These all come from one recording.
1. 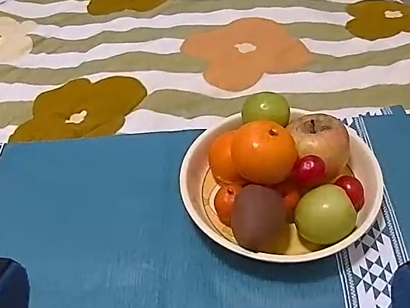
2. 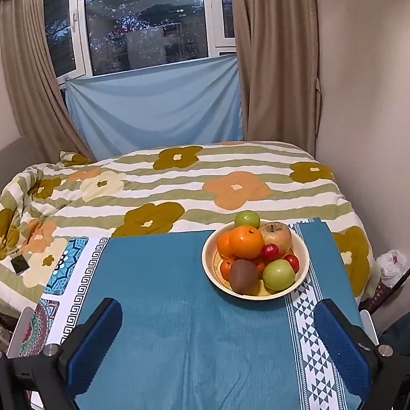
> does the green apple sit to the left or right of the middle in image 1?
right
